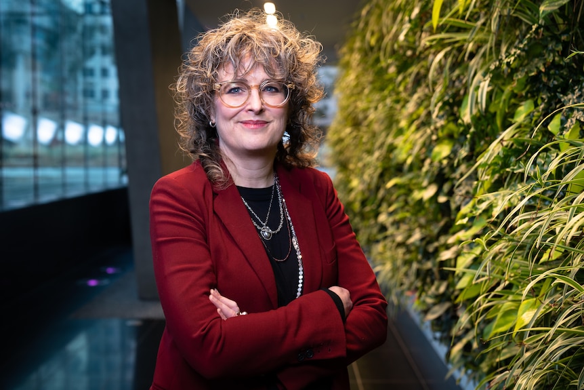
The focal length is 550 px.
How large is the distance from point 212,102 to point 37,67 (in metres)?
5.68

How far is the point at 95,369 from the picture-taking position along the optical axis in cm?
349

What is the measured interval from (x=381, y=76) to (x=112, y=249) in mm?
5410

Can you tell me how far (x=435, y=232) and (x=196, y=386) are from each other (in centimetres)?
167

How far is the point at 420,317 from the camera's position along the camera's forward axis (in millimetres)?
3398

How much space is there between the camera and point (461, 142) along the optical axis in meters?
2.27

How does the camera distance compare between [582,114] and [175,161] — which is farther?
[175,161]

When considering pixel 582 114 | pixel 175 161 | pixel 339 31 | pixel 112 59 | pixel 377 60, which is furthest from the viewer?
pixel 112 59

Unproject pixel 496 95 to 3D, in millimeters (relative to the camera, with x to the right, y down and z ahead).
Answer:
(689, -336, 1842)

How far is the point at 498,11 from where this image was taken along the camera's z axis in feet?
5.29

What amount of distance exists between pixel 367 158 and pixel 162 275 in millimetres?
2889

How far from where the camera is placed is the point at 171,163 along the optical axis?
4777 millimetres

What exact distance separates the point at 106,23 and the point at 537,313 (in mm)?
8256

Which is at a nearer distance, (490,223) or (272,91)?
(272,91)

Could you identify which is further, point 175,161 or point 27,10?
point 27,10

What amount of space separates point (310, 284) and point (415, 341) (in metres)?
2.64

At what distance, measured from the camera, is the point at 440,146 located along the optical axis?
2.36 m

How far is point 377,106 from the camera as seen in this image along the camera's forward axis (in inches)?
152

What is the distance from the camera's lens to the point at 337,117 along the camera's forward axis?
22.1ft

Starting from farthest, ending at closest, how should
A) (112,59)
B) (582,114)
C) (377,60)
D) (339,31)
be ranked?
(112,59)
(339,31)
(377,60)
(582,114)

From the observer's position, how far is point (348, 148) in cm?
551

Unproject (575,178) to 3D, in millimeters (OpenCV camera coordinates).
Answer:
(639, -37, 1230)

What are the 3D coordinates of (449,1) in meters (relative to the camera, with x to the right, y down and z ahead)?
(0.64, -0.79, 2.23)
